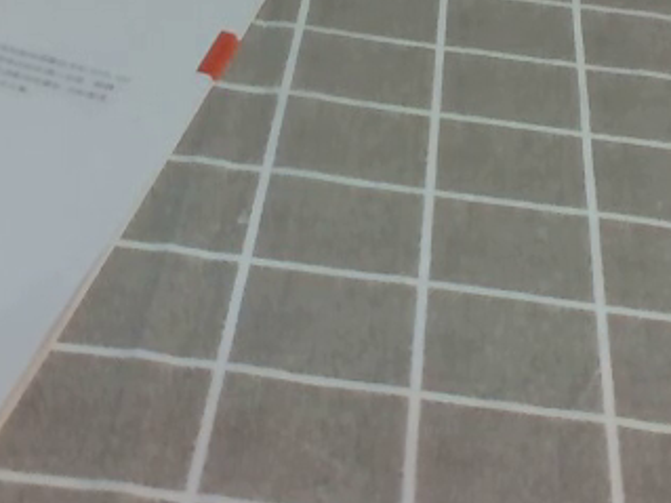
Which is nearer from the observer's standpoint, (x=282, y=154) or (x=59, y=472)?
(x=59, y=472)

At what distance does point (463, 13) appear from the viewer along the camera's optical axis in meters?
0.434

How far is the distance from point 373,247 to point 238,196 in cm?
4.1

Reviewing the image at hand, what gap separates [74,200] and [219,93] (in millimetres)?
64

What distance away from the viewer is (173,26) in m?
0.410

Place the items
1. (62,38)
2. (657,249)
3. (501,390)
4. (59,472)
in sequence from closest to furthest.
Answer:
(59,472) → (501,390) → (657,249) → (62,38)

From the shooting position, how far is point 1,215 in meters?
0.338

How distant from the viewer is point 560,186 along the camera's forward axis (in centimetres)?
37.1

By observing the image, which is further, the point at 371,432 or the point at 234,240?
the point at 234,240

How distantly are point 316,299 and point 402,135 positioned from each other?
7.5cm

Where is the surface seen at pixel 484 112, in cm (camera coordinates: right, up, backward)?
(4.6, 4.3, -39.4)

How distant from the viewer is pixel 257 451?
0.293 meters

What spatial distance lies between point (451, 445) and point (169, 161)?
4.73 inches

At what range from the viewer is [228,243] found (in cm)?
34.0

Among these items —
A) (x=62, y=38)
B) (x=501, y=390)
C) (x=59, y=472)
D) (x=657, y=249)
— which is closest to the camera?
(x=59, y=472)

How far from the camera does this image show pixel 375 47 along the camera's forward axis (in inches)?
16.29

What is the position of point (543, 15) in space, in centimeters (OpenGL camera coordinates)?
(7.2, 8.2, -43.8)

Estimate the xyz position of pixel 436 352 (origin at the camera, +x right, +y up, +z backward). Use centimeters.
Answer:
(2.5, -2.5, -32.0)

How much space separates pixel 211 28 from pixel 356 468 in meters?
0.177

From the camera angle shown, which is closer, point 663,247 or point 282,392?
point 282,392

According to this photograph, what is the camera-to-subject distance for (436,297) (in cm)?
33.4

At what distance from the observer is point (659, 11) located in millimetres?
447
